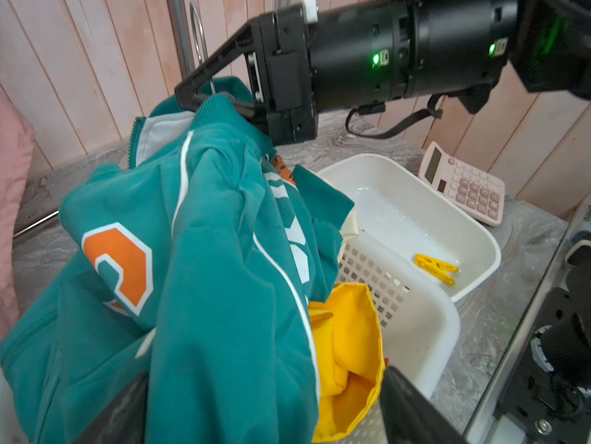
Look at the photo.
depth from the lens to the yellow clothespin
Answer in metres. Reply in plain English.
The depth is 0.422 meters.
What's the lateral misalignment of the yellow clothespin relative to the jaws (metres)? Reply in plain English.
For the yellow clothespin: 0.243 meters to the right.
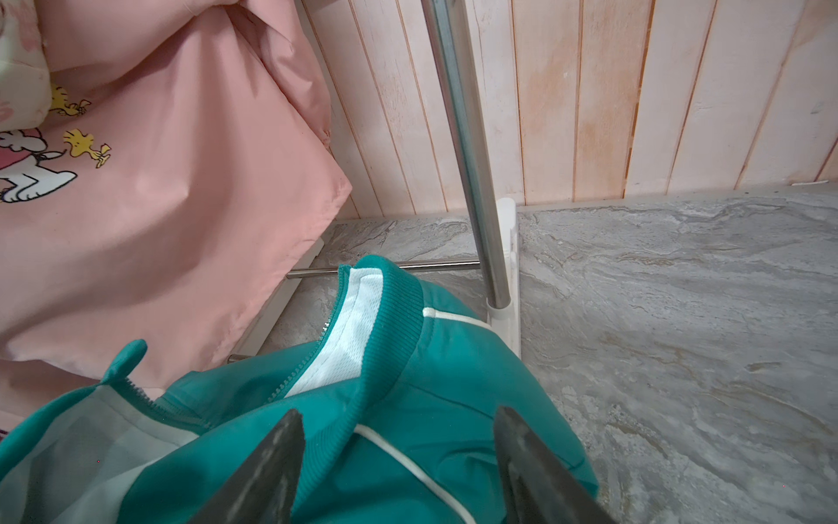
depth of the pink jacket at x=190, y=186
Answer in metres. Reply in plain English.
The depth is 0.295 meters.
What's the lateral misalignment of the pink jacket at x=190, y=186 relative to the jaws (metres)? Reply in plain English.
For the pink jacket at x=190, y=186: 0.216 meters to the left.
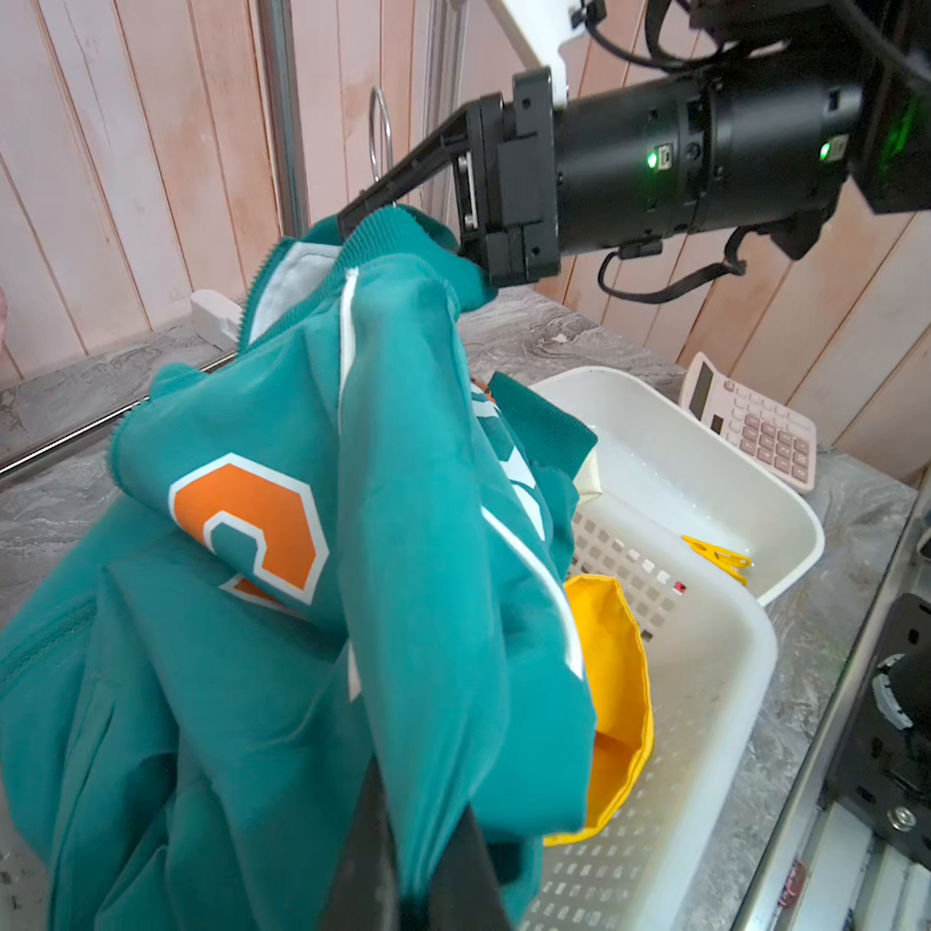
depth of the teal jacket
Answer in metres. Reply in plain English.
The depth is 0.168 meters.
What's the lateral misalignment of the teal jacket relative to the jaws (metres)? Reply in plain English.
For the teal jacket: 0.083 meters to the left.
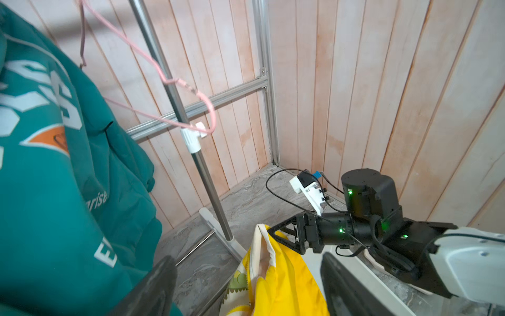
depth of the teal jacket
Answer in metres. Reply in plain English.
The depth is 0.160 meters.
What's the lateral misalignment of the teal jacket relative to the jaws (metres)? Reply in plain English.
For the teal jacket: 0.151 meters to the left.
